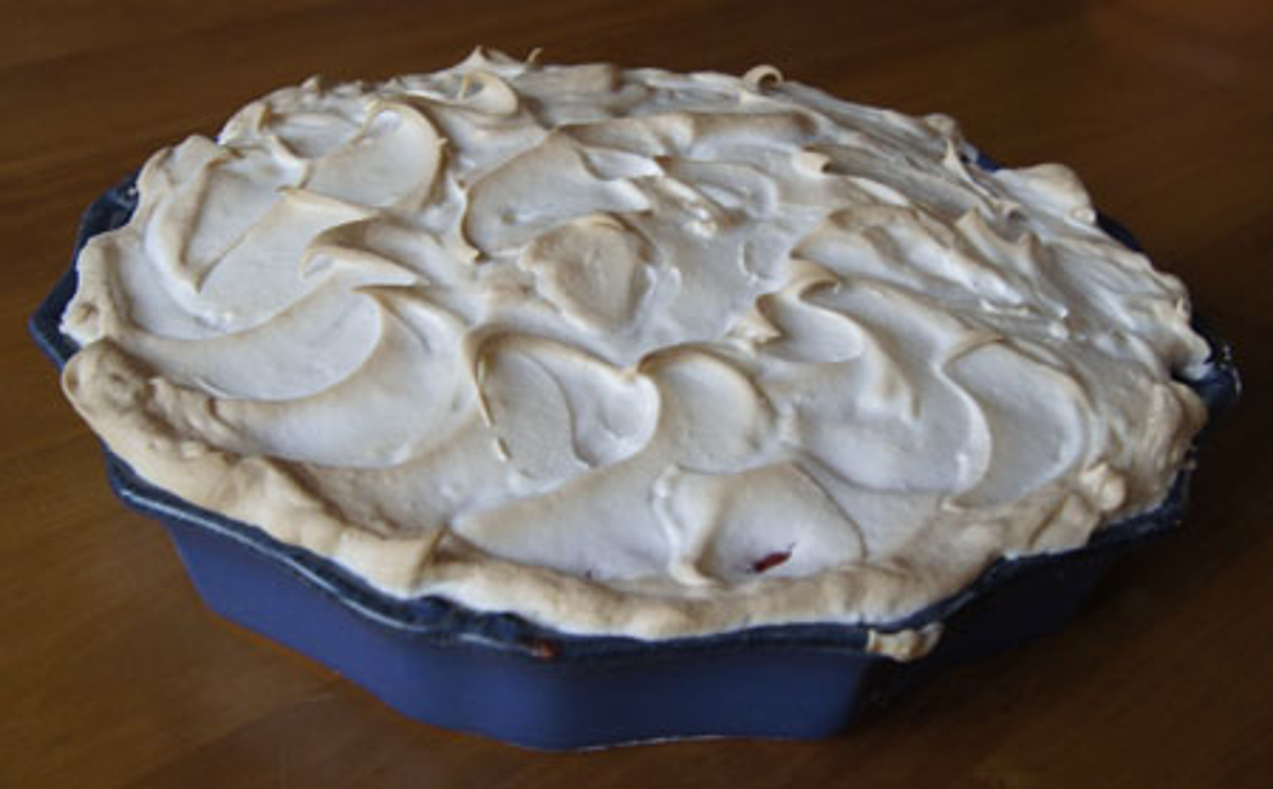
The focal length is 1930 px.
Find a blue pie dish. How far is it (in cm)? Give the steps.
Location: (609, 668)
Opposite edges: (117, 490), (1059, 626)
Size in pixels = √((1059 − 117)² + (626 − 490)²) = 952 px
Actual size ≈ 20.5 cm
Depth = focal length × actual size ÷ size in pixels = 1930 × 20.5 ÷ 952 = 41.6 cm
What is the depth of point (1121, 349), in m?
0.490
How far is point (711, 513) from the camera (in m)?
0.416
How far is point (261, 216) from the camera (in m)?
0.492
